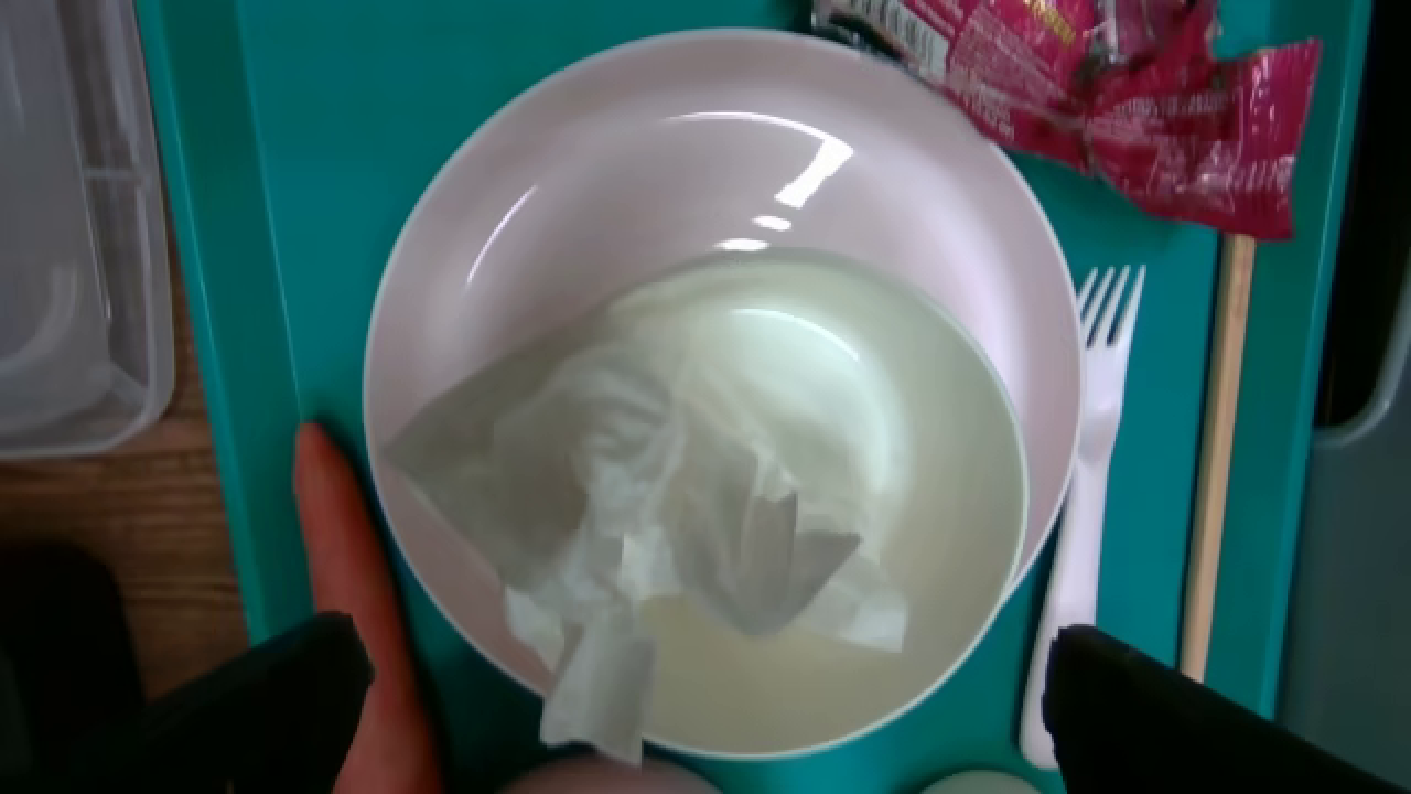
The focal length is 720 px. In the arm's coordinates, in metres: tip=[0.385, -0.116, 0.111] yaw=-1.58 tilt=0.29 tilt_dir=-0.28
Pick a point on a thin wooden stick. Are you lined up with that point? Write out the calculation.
Thin wooden stick: at (1237, 256)
Where the gripper would land: (684, 531)
Error right in the picture: about 0.159 m
Error up in the picture: about 0.056 m
Picture right, in the arm's axes = (cos(yaw), sin(yaw)) = (cos(-1.58), sin(-1.58)) = (-0.009, -1.000)
Picture up, in the arm's axes = (-sin(yaw), cos(yaw)) = (1.000, -0.009)
Move = error right * picture right + error up * picture up = 0.159 * (-0.009, -1.000) + 0.056 * (1.000, -0.009) = (0.055, -0.160) m
New position = tip + move = (0.385, -0.116) + (0.055, -0.160) = (0.440, -0.276) m
Distance to move = sqrt(0.055^2 + (-0.160)^2) = 0.169 m
Lined up (within 0.02 m)? 0.169 >= 0.02, so no
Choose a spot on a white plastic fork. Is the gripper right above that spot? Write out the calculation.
White plastic fork: at (1070, 603)
Where the gripper would land: (684, 531)
Error right in the picture: about 0.119 m
Error up in the picture: about -0.047 m
Picture right, in the arm's axes = (cos(yaw), sin(yaw)) = (cos(-1.58), sin(-1.58)) = (-0.009, -1.000)
Picture up, in the arm's axes = (-sin(yaw), cos(yaw)) = (1.000, -0.009)
Move = error right * picture right + error up * picture up = 0.119 * (-0.009, -1.000) + (-0.047) * (1.000, -0.009) = (-0.048, -0.119) m
New position = tip + move = (0.385, -0.116) + (-0.048, -0.119) = (0.337, -0.235) m
Distance to move = sqrt((-0.048)^2 + (-0.119)^2) = 0.128 m
Lined up (within 0.02 m)? 0.128 >= 0.02, so no
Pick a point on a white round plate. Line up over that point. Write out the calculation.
White round plate: at (717, 140)
Where the gripper would land: (684, 531)
Error right in the picture: about 0.010 m
Error up in the picture: about 0.083 m
Picture right, in the arm's axes = (cos(yaw), sin(yaw)) = (cos(-1.58), sin(-1.58)) = (-0.009, -1.000)
Picture up, in the arm's axes = (-sin(yaw), cos(yaw)) = (1.000, -0.009)
Move = error right * picture right + error up * picture up = 0.010 * (-0.009, -1.000) + 0.083 * (1.000, -0.009) = (0.083, -0.011) m
New position = tip + move = (0.385, -0.116) + (0.083, -0.011) = (0.468, -0.127) m
Distance to move = sqrt(0.083^2 + (-0.011)^2) = 0.084 m
Lined up before the move (within 0.02 m)? 0.084 >= 0.02, so no
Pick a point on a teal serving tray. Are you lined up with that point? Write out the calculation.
Teal serving tray: at (320, 95)
Where the gripper would land: (684, 531)
Error right in the picture: about -0.090 m
Error up in the picture: about 0.094 m
Picture right, in the arm's axes = (cos(yaw), sin(yaw)) = (cos(-1.58), sin(-1.58)) = (-0.009, -1.000)
Picture up, in the arm's axes = (-sin(yaw), cos(yaw)) = (1.000, -0.009)
Move = error right * picture right + error up * picture up = -0.090 * (-0.009, -1.000) + 0.094 * (1.000, -0.009) = (0.095, 0.089) m
New position = tip + move = (0.385, -0.116) + (0.095, 0.089) = (0.480, -0.027) m
Distance to move = sqrt(0.095^2 + 0.089^2) = 0.130 m
Lined up (within 0.02 m)? 0.130 >= 0.02, so no
